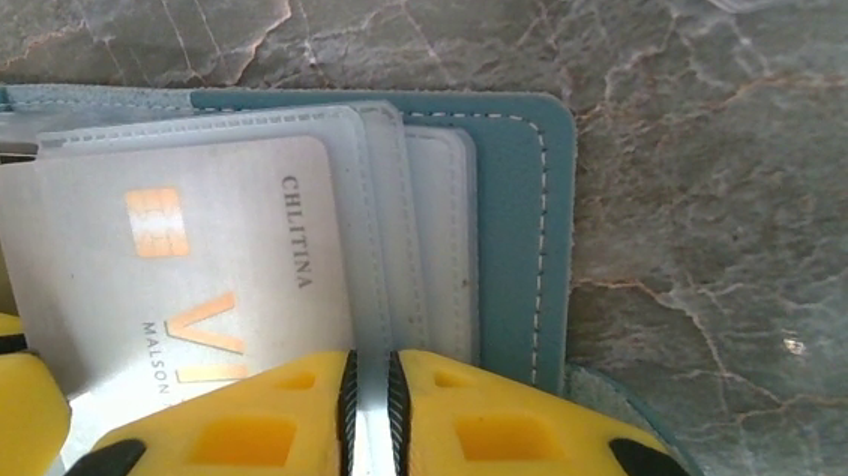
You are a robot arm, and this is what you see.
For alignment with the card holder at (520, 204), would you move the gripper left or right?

Should be right.

